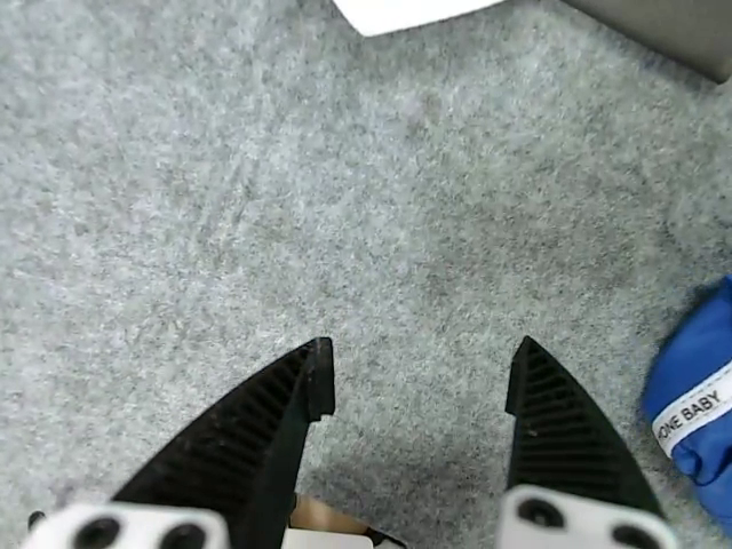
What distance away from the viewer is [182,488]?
3.22 inches

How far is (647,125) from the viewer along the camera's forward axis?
0.156 meters

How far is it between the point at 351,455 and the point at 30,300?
12.8cm

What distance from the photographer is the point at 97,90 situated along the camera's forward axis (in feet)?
0.504

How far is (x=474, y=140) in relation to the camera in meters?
0.158

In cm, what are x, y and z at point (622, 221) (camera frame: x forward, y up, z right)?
(16.7, 1.5, 8.6)

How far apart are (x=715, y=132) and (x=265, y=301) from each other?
0.150 m

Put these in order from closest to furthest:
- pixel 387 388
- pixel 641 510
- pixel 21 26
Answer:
1. pixel 641 510
2. pixel 21 26
3. pixel 387 388

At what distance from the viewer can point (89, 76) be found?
0.499 feet

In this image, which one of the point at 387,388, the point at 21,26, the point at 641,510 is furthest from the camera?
the point at 387,388

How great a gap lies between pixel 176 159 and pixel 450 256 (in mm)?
92

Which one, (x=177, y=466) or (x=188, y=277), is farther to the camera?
(x=188, y=277)

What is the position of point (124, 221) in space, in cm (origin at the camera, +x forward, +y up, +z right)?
(16.8, 1.5, -7.4)

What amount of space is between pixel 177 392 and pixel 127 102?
4.04 inches

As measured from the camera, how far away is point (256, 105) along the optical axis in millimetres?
155

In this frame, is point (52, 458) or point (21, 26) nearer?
point (21, 26)

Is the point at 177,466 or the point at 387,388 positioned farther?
the point at 387,388

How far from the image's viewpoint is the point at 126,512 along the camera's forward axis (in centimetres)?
7.4

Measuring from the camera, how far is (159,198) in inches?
6.51

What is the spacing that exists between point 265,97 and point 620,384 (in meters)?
0.157

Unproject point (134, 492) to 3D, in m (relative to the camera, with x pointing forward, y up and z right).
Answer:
(0.080, -0.034, -0.033)

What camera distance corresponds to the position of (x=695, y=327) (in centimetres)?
16.9
